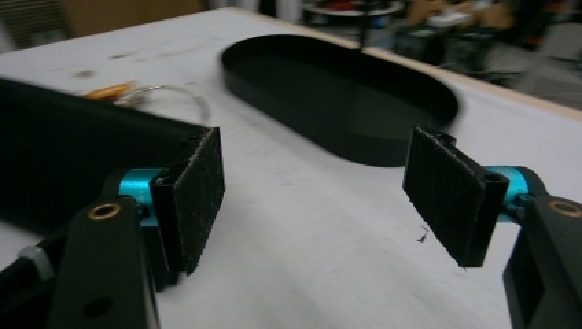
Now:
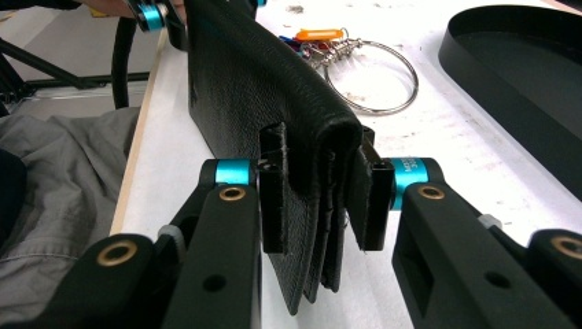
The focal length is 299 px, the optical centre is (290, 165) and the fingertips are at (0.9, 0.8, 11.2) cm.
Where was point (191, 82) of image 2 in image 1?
out of view
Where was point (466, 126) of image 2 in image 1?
[248, 129]
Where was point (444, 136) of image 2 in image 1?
[233, 141]
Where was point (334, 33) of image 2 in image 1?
[122, 87]
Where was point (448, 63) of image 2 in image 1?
[233, 87]
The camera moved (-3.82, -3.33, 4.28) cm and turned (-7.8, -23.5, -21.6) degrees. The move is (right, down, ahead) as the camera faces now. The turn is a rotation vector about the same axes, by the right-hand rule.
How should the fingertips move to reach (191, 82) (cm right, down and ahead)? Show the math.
Match in image 1: out of view, so can't triangulate
Estimated depth ≈ 21.7 cm
Right of the camera = (x - centre x) · depth / focal length = (191 - 290) · 21.7 / 299 = -7.2 cm
Down from the camera = (y - centre y) · depth / focal length = (82 - 165) · 21.7 / 299 = -6.0 cm
Offset = (right, down, depth) - fingertips = (-7.2, -6.0, 21.7) - (0.9, 0.8, 11.2) = (-8.1, -6.8, 10.5) cm
Between the fingers? no
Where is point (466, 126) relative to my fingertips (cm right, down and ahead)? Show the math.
Match in image 1: (248, 129)
Lens distortion: small
Corrected for the turn = (248, 129) rotated by (7.8, 23.5, 21.6) degrees = (397, 95)
Shift in x = 397 - 466 = -69 px
Pixels from centre = 397 - 290 = 107 px
Depth = (focal length · move right - pixels from centre · move ahead) / shift = (299 · (-3.82) - 107 · 4.28) / (-69) = (-1142.18 - 457.96) / (-69) = -1600.14 / (-69) = 23.2 cm
Right of the camera = (x - centre x) · depth / focal length = (466 - 290) · 23.2 / 299 = 13.7 cm
Down from the camera = (y - centre y) · depth / focal length = (126 - 165) · 23.2 / 299 = -3.0 cm
Offset = (right, down, depth) - fingertips = (13.7, -3.0, 23.2) - (0.9, 0.8, 11.2) = (12.8, -3.8, 12.0) cm
Between the fingers? no
